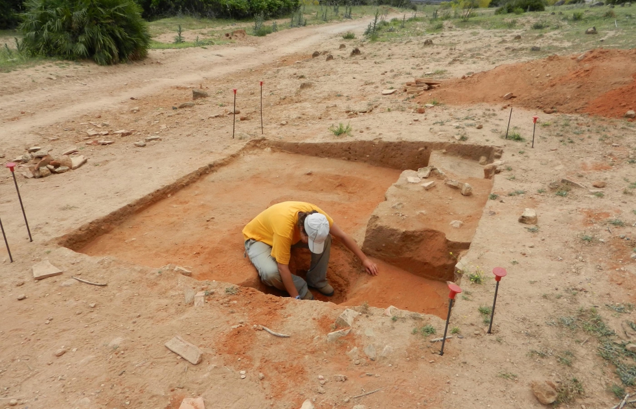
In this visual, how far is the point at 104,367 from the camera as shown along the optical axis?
2.76 m

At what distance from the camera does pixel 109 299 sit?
11.2ft

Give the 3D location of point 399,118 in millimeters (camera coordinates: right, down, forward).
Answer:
(1393, -1470, 7586)

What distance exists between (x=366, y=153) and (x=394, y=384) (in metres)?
4.66

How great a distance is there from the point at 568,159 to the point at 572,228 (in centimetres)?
201

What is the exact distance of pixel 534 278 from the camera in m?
3.39

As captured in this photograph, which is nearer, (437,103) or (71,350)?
(71,350)

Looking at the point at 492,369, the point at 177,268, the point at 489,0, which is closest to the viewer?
the point at 492,369

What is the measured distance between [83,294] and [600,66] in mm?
8851

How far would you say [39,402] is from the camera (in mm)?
2547

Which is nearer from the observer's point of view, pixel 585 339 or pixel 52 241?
pixel 585 339

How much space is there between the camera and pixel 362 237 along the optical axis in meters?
4.83

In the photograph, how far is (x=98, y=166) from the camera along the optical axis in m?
6.31

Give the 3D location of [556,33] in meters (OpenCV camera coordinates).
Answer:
(6.82, -4.89, 12.68)

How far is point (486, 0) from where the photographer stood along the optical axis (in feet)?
98.5

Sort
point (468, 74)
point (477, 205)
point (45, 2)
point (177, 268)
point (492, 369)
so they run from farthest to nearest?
point (45, 2) > point (468, 74) > point (477, 205) > point (177, 268) > point (492, 369)

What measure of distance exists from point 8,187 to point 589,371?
6449mm

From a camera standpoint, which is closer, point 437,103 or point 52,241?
point 52,241

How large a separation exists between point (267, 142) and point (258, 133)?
14.6 inches

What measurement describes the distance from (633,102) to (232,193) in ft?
20.8

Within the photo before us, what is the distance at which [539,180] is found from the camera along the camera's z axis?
5.12 metres

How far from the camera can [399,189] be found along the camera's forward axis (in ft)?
16.9

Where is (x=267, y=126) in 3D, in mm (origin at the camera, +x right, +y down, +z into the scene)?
(-893, -1389, 7879)
